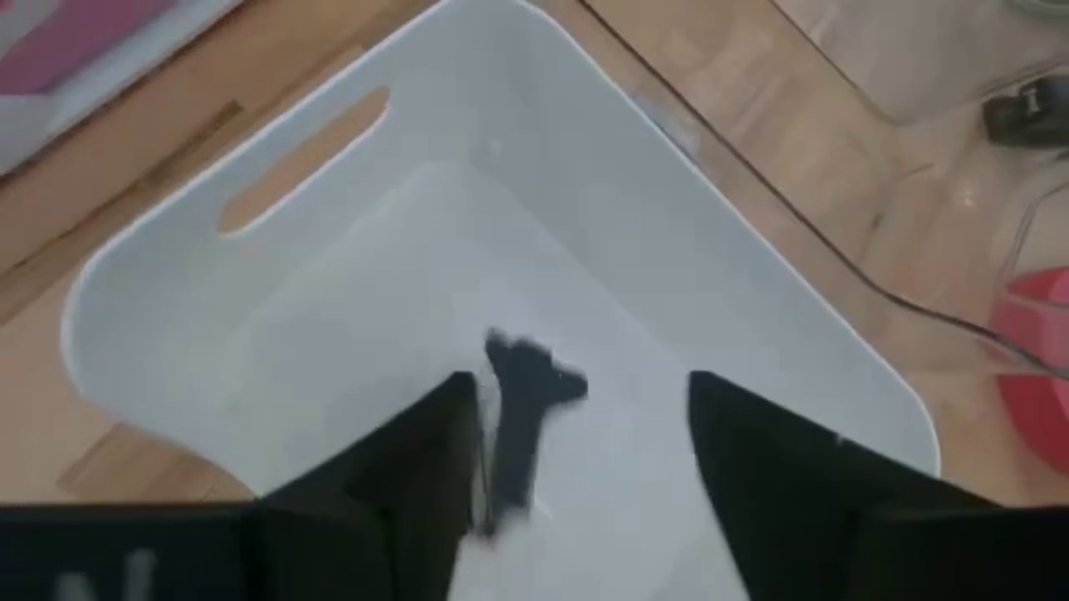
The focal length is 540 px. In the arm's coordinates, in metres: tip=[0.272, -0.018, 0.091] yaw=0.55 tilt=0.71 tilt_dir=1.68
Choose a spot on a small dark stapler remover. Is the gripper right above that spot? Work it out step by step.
Small dark stapler remover: pixel (525, 409)
Spot straight below the gripper: (475, 426)
Offset right in the image ≈ 0.017 m
Offset up in the image ≈ 0.007 m
Image right, in the arm's axes = (cos(yaw), sin(yaw)) = (cos(0.55), sin(0.55)) = (0.853, 0.523)
Image up, in the arm's axes = (-sin(yaw), cos(yaw)) = (-0.523, 0.853)
Move = offset right · image right + offset up · image up = 0.017 · (0.853, 0.523) + 0.007 · (-0.523, 0.853) = (0.011, 0.015) m
New position = tip + move = (0.272, -0.018) + (0.011, 0.015) = (0.283, -0.003) m
Length of the move = √(0.011² + 0.015²) = 0.019 m
Lined up (within 0.02 m)? 0.019 < 0.02, so yes
